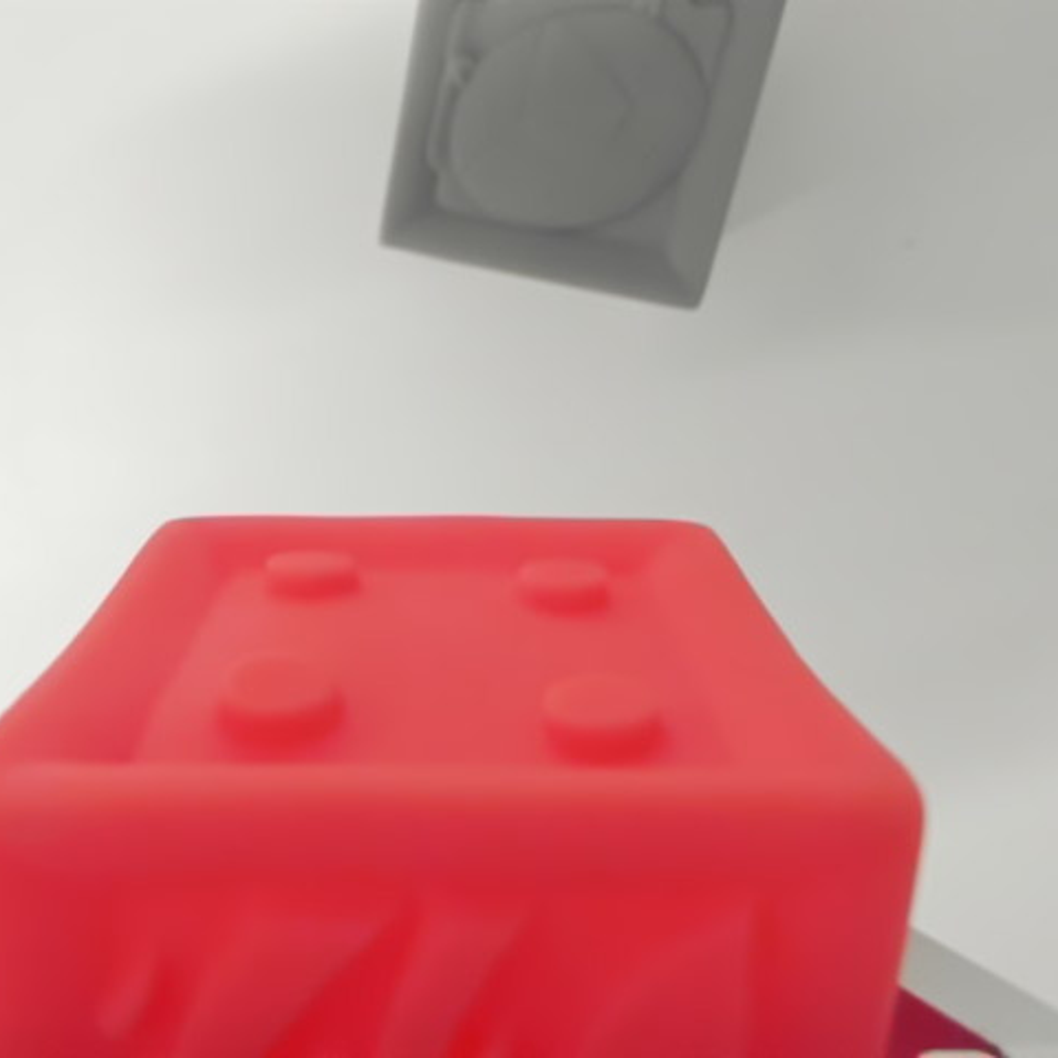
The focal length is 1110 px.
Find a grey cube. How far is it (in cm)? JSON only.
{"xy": [574, 137], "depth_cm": 17.5}
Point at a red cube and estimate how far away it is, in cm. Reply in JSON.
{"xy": [261, 721], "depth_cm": 7.2}
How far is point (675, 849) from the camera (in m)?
0.068
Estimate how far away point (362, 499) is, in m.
0.246
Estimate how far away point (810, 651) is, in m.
0.256
